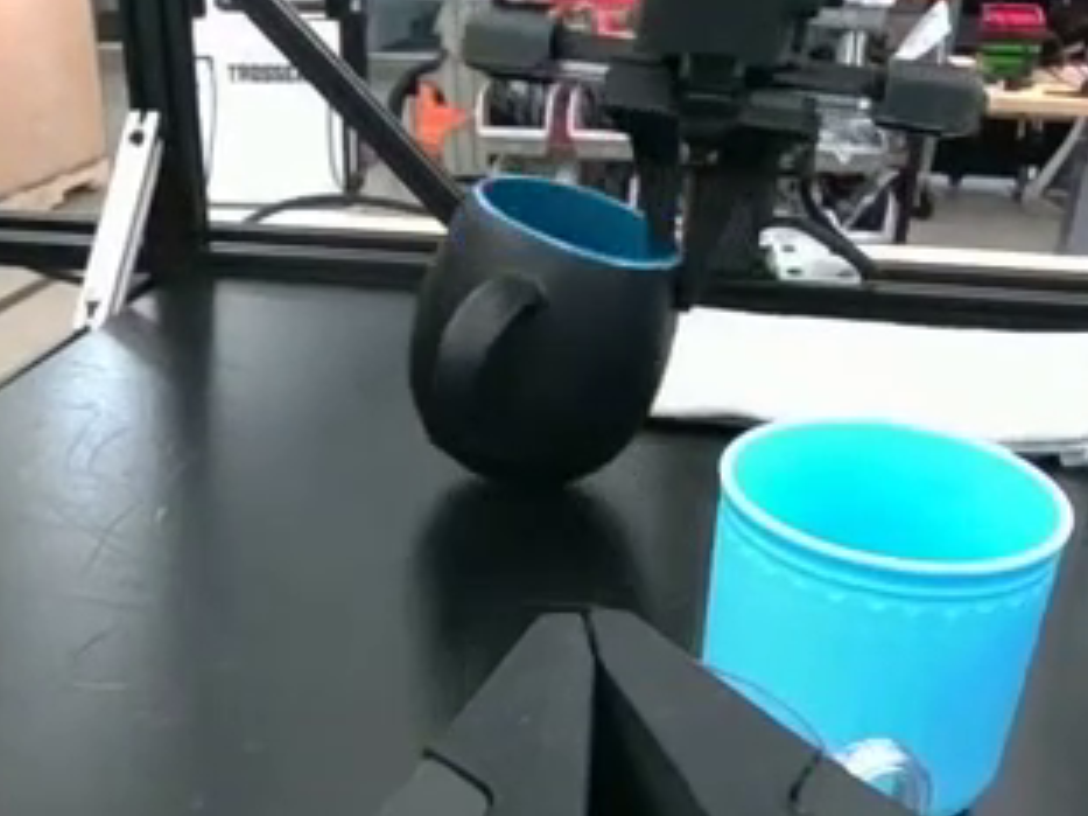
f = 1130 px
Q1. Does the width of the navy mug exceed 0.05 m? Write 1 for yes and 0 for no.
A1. 1

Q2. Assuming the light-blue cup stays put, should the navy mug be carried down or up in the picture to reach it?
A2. down

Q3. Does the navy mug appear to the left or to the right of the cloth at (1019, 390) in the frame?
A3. left

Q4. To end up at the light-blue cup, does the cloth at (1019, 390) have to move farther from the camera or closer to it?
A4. closer

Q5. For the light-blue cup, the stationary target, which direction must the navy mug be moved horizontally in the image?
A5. right

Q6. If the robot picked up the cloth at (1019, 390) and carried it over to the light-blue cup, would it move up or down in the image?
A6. down

